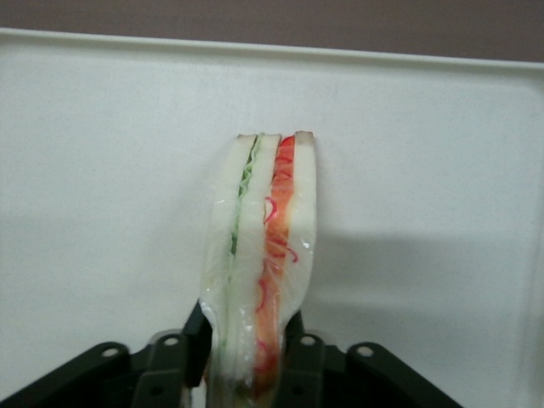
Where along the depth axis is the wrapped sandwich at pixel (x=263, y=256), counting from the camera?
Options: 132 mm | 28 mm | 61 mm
132 mm

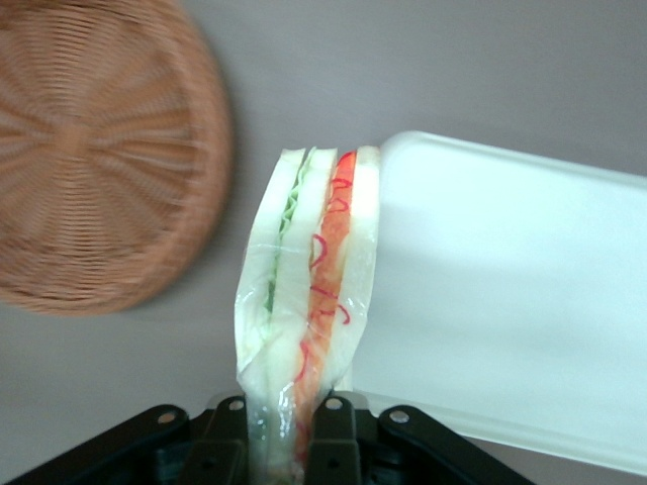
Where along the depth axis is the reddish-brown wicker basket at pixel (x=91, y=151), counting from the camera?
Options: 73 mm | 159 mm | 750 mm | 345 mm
345 mm

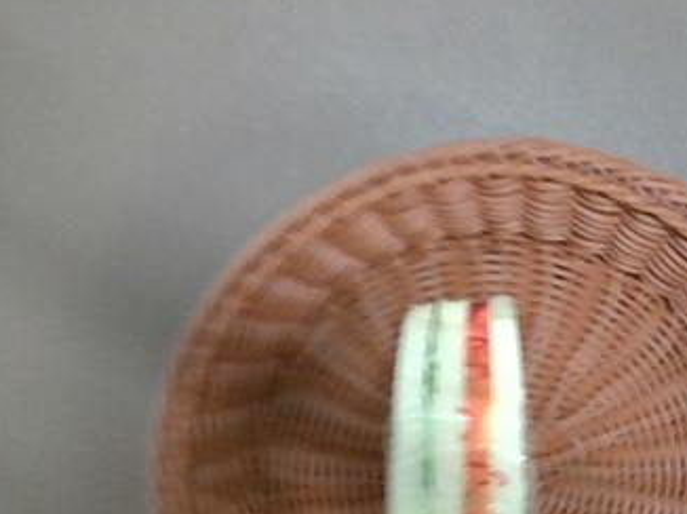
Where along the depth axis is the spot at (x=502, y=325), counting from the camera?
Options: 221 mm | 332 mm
332 mm

